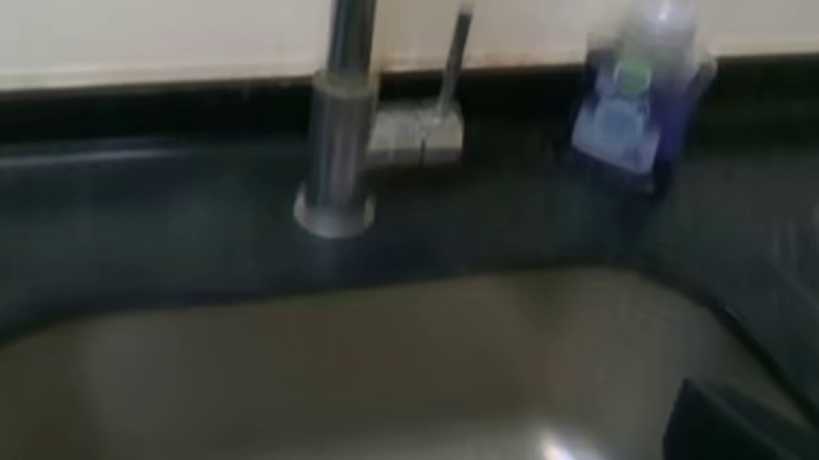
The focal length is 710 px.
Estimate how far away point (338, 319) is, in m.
0.397
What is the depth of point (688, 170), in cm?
49.9
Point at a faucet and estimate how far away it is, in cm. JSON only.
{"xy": [403, 134], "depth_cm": 40.1}
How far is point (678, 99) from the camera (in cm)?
44.1
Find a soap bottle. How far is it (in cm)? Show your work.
Location: (652, 69)
Edge pixels: (590, 51), (699, 96)
Size in the image = √((699 − 590)² + (96 − 51)²) = 118 px
Real size ≈ 7.2 cm
Distance = focal length × real size / size in the image = 710 × 7.2 / 118 = 43.3 cm
